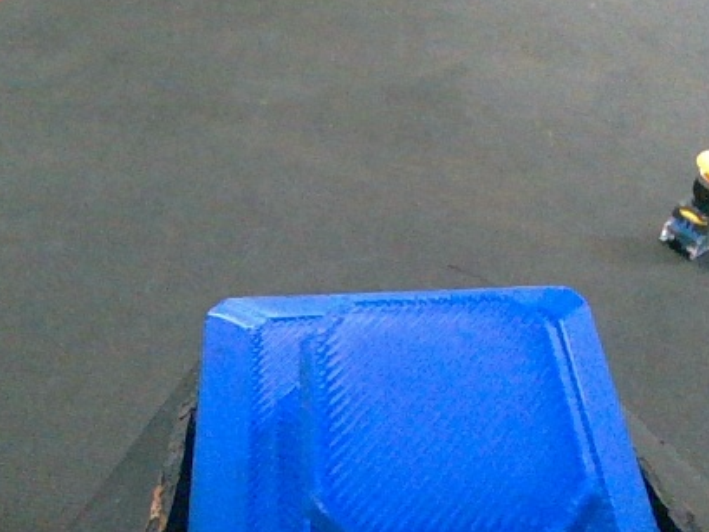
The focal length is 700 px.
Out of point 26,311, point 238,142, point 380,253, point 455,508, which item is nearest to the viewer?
point 455,508

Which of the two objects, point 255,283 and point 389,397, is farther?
point 255,283

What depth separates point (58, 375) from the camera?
40.9cm

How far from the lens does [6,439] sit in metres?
0.374

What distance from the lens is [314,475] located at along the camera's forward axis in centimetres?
6.5

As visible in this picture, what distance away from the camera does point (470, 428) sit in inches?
2.71

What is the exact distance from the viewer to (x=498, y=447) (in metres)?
0.068

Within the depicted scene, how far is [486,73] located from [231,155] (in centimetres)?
33.9

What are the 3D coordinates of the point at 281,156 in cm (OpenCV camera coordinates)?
(-6.4, -9.6, 61.2)

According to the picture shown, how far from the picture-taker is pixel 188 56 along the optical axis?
75.4 cm

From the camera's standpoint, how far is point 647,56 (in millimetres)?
887

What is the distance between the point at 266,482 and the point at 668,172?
2.183ft

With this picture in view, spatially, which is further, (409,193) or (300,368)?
(409,193)

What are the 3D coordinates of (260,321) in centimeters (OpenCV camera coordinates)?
(-1.0, 0.6, 7.6)

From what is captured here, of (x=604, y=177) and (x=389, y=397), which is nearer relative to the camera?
(x=389, y=397)

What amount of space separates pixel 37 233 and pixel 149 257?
88 millimetres

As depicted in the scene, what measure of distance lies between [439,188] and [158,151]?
0.799 ft

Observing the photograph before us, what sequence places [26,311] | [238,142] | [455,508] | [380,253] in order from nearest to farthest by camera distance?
[455,508] < [26,311] < [380,253] < [238,142]

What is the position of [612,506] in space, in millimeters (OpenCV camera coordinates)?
(26, 24, 73)

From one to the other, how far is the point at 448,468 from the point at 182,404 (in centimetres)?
3.0

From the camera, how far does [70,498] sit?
354 mm

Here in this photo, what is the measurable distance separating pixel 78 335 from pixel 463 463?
0.409 m

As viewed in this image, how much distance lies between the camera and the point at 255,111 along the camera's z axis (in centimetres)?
67.1
